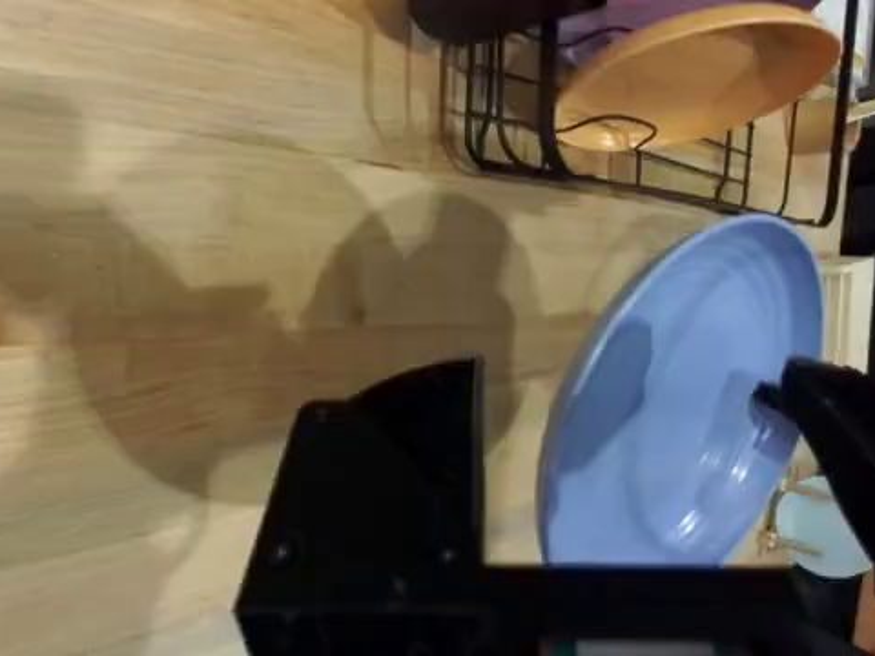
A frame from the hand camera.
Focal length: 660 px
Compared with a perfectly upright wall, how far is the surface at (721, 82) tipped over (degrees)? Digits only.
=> 17
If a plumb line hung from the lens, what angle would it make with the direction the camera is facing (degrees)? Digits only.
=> 40
